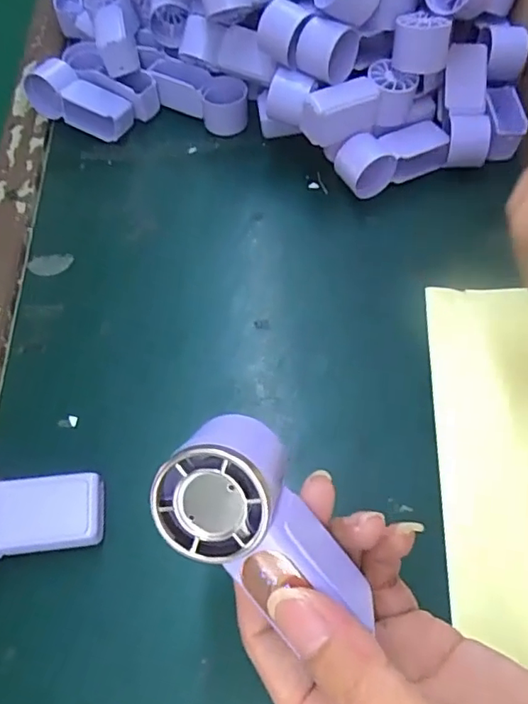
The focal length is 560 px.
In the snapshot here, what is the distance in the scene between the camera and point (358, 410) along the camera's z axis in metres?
0.361

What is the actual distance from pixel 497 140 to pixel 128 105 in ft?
0.999

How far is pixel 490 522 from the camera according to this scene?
36.1 cm

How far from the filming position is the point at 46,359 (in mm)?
388

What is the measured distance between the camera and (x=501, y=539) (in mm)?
354

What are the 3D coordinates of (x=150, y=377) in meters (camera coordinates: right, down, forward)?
(-0.077, 0.017, 0.378)

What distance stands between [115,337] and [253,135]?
223 millimetres

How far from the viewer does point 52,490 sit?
12.42 inches

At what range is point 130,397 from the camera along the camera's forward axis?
372 mm

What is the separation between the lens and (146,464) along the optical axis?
1.158 ft

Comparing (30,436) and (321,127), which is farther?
(321,127)

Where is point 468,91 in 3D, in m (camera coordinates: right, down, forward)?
(0.168, -0.214, 0.462)

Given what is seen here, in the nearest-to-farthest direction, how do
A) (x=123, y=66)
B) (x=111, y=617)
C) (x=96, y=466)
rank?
(x=111, y=617)
(x=96, y=466)
(x=123, y=66)

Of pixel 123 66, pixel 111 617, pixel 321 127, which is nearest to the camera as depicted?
pixel 111 617

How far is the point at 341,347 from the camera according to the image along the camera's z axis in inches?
15.29

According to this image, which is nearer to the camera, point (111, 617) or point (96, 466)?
point (111, 617)

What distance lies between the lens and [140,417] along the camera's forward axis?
1.199 feet

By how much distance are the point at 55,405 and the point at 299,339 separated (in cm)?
17.0

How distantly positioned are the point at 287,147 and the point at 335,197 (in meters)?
0.069

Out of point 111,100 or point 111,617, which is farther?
point 111,100

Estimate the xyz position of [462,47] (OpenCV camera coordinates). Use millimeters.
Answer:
(154, -237, 438)

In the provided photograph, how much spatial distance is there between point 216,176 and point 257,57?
95mm

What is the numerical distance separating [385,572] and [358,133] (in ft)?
1.065
